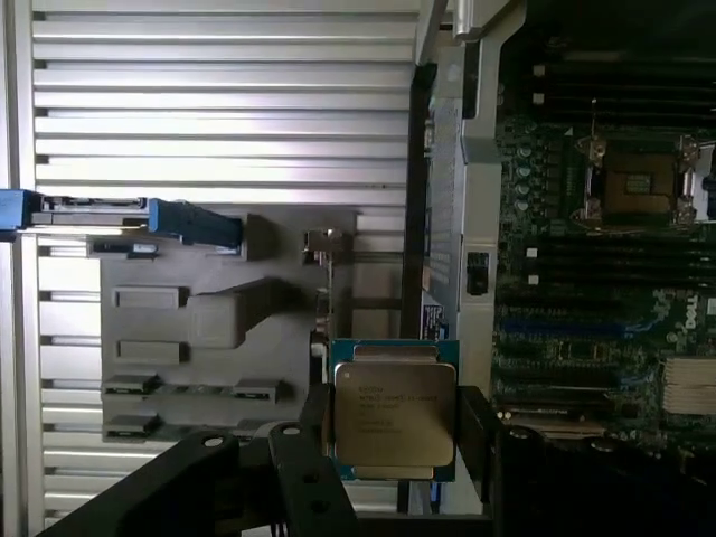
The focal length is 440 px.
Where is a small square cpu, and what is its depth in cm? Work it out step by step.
Position in the image: (396, 386)
Opposite edges: (392, 478), (394, 340)
Size in pixels = √((394 − 392)² + (478 − 340)²) = 138 px
Actual size ≈ 4.6 cm
Distance = focal length × actual size / size in pixels = 440 × 4.6 / 138 = 14.7 cm
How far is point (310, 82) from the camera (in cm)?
36.9
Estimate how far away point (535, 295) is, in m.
0.35
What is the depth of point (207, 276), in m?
0.37
